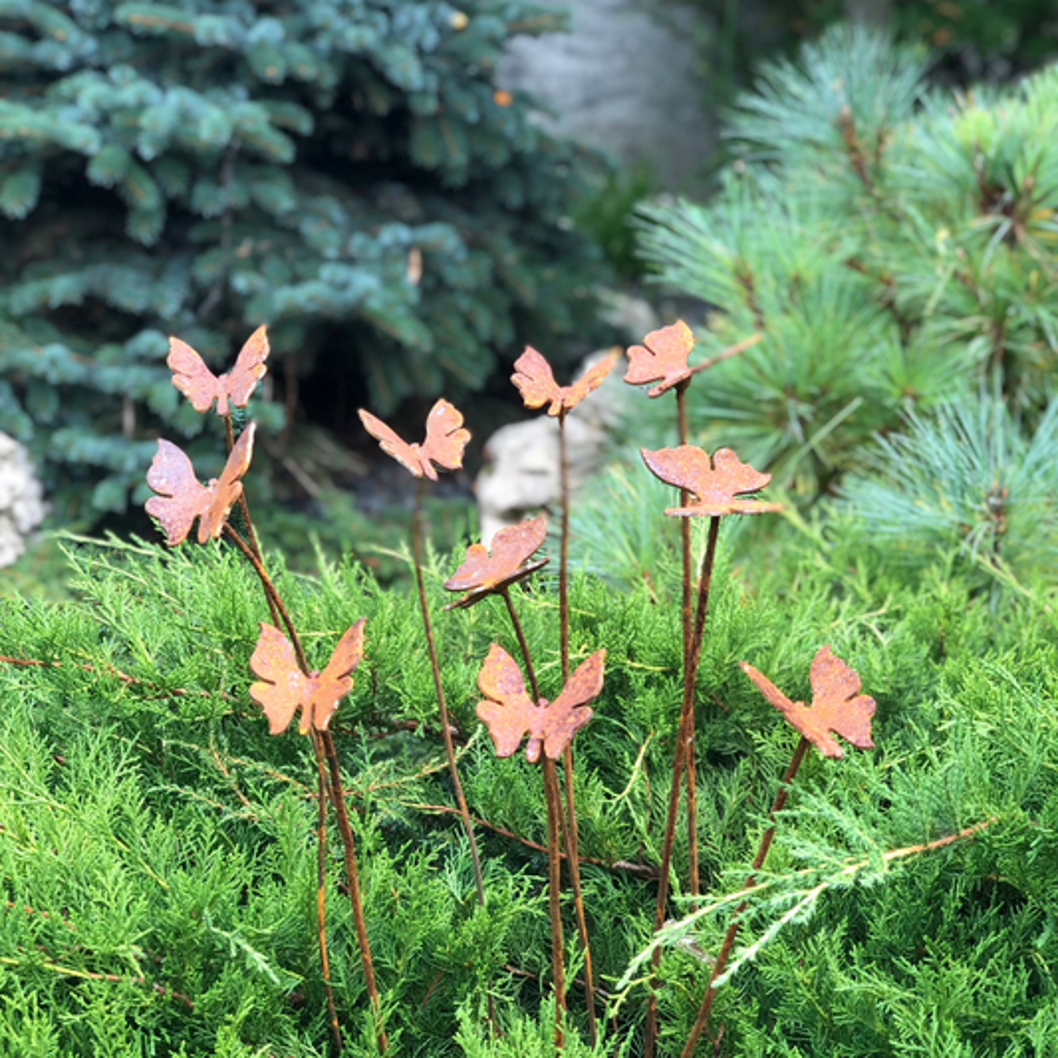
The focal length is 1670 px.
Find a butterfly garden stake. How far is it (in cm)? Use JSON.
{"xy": [272, 644], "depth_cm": 85.3}
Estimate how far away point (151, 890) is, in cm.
93.7
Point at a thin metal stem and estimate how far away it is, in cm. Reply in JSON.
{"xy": [570, 751], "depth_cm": 90.9}
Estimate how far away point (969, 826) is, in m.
0.94
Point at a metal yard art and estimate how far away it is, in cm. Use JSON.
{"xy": [193, 493], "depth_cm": 87.7}
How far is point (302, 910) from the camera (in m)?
0.94
